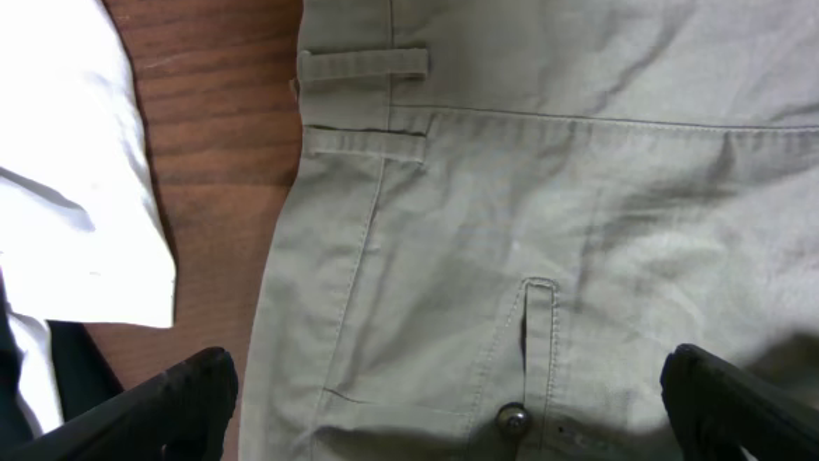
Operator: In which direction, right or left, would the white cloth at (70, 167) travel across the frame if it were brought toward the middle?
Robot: right
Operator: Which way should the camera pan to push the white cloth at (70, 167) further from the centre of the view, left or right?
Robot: right
